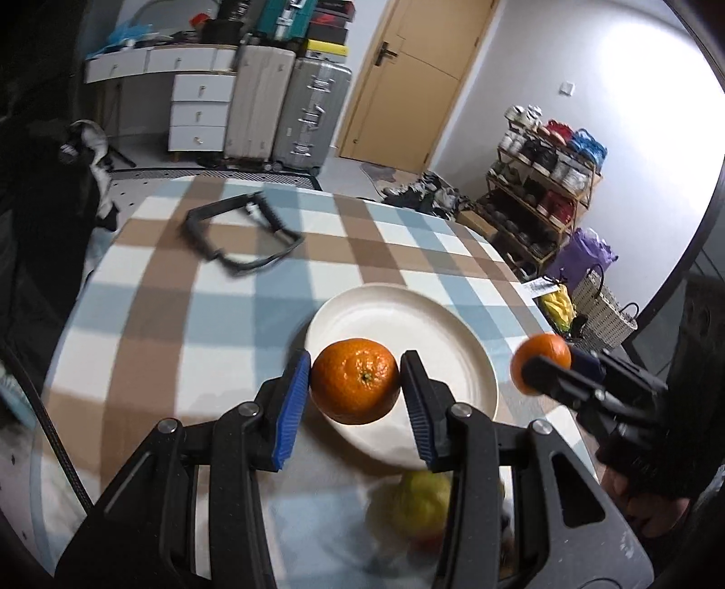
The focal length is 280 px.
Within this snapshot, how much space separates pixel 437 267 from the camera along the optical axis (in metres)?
0.430

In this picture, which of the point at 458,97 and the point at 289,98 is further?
the point at 458,97

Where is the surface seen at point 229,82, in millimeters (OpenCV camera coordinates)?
(-663, -1067, 1076)

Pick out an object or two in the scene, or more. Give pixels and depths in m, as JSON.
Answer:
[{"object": "white plate", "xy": [458, 345], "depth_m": 0.298}, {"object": "checked worktop", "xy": [150, 317], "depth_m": 0.207}]

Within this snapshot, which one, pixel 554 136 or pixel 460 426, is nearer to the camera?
pixel 460 426

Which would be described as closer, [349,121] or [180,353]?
[180,353]

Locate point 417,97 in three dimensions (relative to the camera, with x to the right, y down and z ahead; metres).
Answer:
(0.511, -1.543, 1.897)

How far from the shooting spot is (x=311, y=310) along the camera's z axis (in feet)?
0.931

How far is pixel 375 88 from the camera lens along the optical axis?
1.766 metres

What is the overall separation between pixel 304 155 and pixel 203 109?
680mm

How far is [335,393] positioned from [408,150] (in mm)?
2539

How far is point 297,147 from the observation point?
1481 millimetres

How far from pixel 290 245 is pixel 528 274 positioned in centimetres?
152.5

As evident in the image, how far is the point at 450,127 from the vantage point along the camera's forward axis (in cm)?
215.9

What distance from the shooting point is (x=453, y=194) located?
6.254ft

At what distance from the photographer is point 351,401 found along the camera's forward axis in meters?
0.111

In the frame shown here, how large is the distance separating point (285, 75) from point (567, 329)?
1.716m

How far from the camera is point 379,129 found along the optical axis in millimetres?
2052
